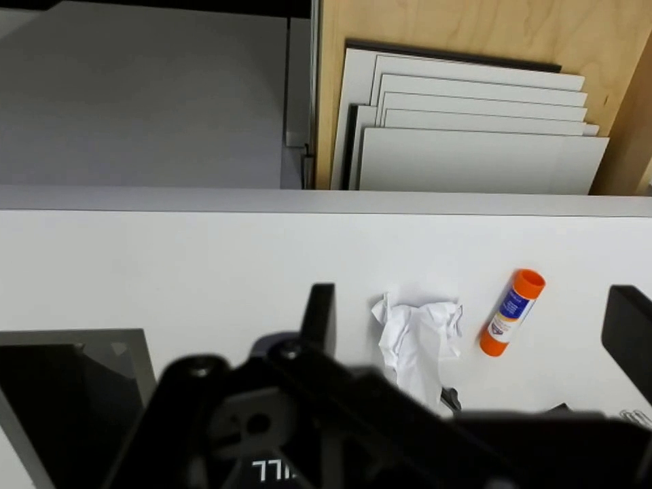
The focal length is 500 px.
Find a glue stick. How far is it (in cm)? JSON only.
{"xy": [529, 282], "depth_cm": 47.8}
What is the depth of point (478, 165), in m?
0.567
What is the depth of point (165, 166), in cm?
49.8
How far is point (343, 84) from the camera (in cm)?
50.7
